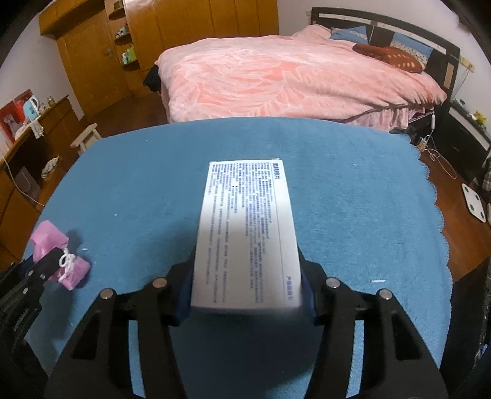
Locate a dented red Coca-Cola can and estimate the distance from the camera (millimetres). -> Dented red Coca-Cola can not found
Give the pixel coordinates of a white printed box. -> (245,233)
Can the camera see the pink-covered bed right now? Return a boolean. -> True
